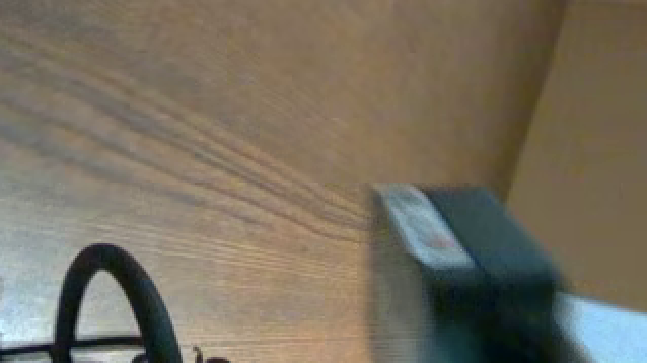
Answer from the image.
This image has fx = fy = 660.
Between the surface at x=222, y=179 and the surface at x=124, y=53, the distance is 9 cm.
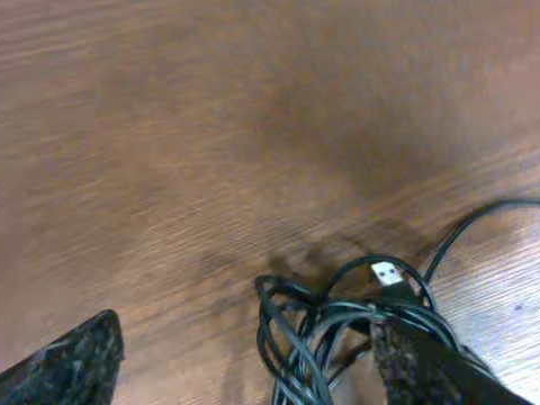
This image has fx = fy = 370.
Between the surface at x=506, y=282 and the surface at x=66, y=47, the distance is 27 cm.
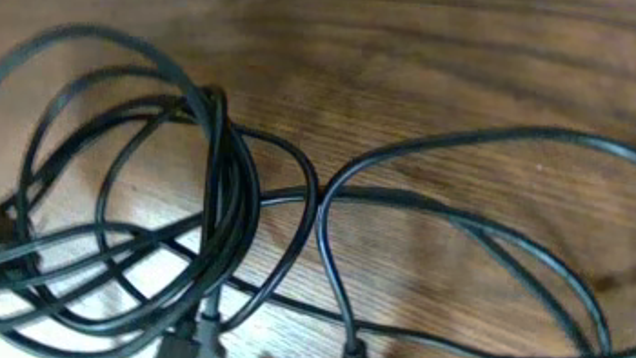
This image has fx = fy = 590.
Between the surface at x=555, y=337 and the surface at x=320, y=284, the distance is 8 cm.
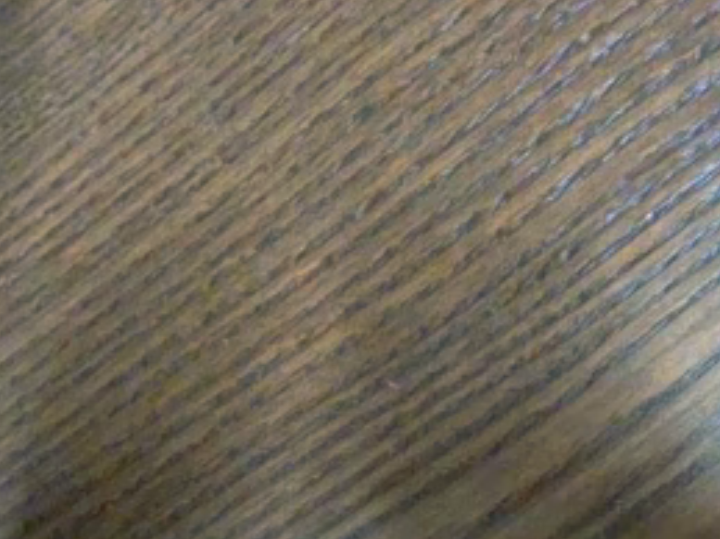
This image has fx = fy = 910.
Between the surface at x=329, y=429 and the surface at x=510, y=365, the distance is 2 cm.
